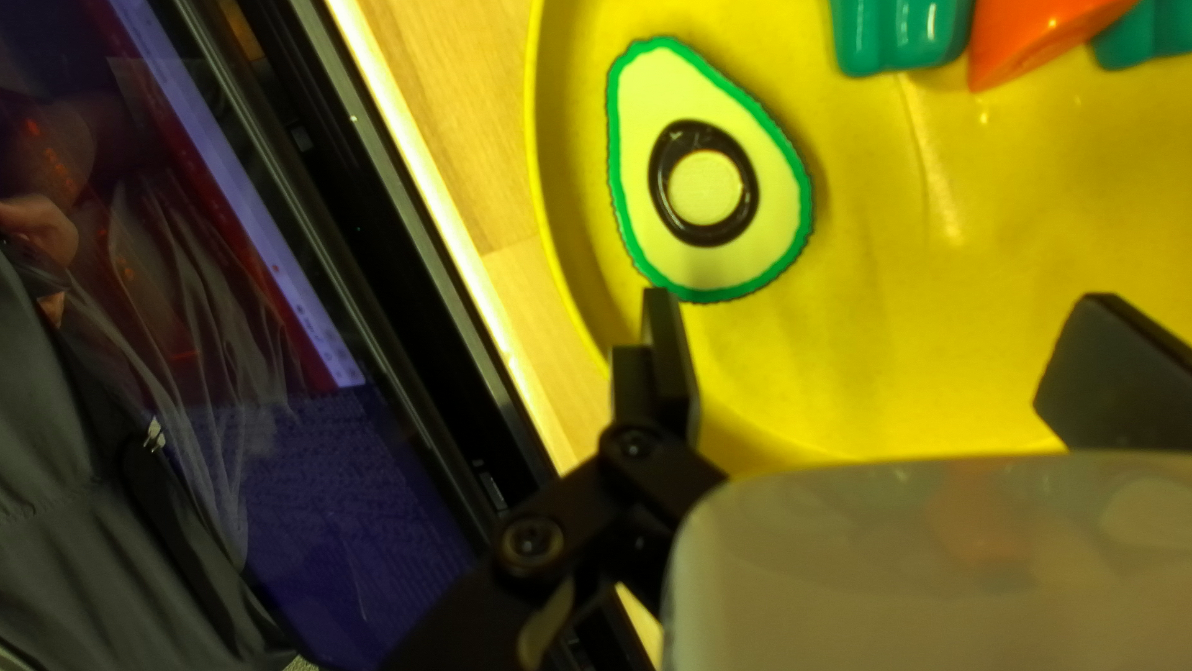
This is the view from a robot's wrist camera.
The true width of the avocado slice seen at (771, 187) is forty-six millimetres.
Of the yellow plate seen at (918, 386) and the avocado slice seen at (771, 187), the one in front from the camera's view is the avocado slice.
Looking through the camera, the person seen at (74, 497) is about four hundred seventy-five millimetres away.
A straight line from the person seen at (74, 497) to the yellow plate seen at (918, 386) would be five hundred fifty-six millimetres long.
